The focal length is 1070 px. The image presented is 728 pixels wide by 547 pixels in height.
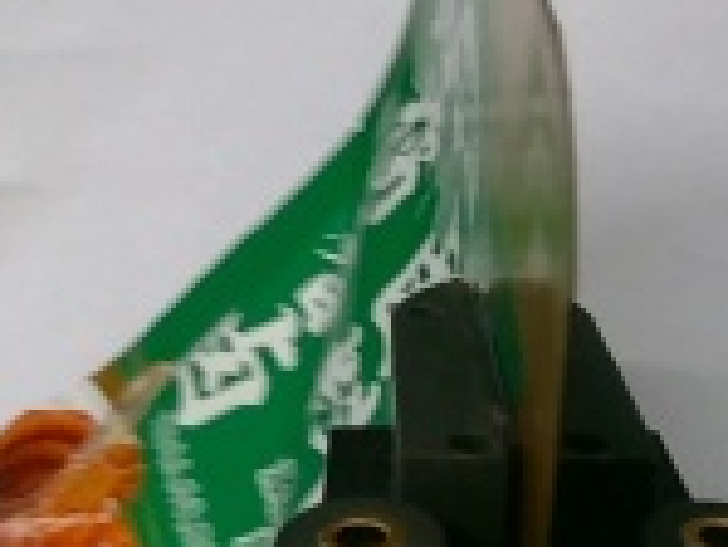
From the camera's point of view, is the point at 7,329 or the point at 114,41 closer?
the point at 7,329

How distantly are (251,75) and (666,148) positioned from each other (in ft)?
0.491

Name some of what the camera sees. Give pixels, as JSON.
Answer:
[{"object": "pouch", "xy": [334, 354]}]

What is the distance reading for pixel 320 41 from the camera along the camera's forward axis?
0.352 meters

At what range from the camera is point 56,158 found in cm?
35.8

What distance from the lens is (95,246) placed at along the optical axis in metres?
0.311

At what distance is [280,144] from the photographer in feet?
1.037

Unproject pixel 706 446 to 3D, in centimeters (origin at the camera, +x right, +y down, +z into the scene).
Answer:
(6.2, 3.2, 19.0)

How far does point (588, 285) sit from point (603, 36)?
97mm

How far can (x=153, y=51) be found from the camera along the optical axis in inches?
15.41

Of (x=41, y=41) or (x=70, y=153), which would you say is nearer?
(x=70, y=153)

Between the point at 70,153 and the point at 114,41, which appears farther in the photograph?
the point at 114,41

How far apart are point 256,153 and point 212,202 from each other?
0.022 meters

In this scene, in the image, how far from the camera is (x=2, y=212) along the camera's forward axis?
1.129 feet

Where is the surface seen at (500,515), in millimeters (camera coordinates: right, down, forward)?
(11, 19, 81)

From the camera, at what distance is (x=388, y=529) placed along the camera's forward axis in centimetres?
7.3

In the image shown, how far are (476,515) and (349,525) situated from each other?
0.038 ft

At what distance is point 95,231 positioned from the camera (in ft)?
1.039
